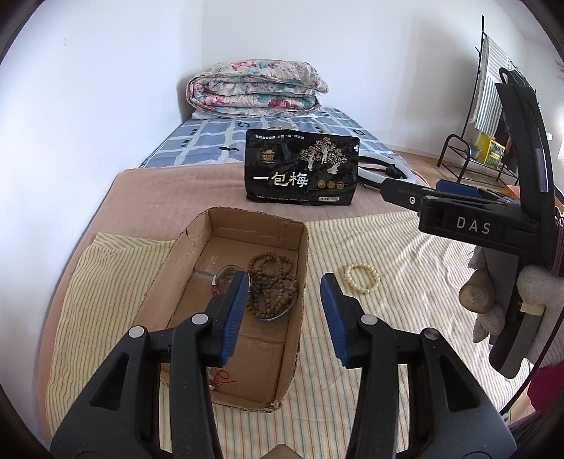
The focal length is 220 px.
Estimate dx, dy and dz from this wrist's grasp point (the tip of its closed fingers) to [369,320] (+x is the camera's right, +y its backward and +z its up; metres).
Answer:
(0.035, 0.055, -0.004)

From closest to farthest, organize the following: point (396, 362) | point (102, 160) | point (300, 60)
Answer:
1. point (396, 362)
2. point (102, 160)
3. point (300, 60)

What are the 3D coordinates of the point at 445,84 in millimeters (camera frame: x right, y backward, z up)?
(1527, -1290, 1300)

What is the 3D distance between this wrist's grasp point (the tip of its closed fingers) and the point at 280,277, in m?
0.151

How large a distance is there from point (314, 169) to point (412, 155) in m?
1.866

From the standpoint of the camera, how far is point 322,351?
23.4 cm

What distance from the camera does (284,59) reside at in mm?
1222

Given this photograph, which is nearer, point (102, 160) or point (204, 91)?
point (102, 160)

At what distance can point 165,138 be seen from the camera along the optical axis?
2.688 ft

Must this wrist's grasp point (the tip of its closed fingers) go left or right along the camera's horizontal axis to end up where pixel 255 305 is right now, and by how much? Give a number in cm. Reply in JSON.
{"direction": "left", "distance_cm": 3.6}

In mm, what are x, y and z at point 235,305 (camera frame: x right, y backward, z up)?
(-21, -91, -37)

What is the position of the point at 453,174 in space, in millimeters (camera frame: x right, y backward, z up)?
(1530, -1470, 430)

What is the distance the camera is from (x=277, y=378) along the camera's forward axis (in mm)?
202

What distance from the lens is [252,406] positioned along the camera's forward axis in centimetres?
15.6

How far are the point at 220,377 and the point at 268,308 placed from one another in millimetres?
107

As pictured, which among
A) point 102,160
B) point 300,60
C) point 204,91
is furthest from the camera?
point 300,60

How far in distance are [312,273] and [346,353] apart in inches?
10.35

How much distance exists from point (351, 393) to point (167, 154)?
32.40 inches

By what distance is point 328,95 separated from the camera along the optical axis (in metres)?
1.435

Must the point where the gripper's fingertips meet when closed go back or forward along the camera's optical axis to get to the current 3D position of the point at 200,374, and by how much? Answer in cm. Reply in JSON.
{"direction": "back", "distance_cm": 7.9}

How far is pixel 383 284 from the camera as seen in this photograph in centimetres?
31.4

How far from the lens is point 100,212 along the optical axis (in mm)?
386

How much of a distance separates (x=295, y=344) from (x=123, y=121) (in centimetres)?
71.6

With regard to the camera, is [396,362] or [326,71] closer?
[396,362]

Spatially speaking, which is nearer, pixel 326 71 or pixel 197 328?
pixel 197 328

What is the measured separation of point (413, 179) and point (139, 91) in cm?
93.9

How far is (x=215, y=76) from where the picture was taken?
85.2 cm
